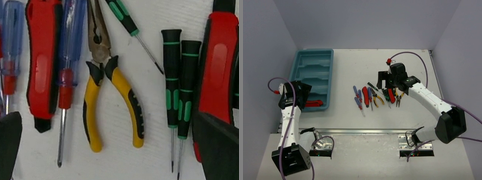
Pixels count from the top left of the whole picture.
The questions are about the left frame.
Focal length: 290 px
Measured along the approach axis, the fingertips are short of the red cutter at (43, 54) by 13 cm.
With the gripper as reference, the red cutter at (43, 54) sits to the left.
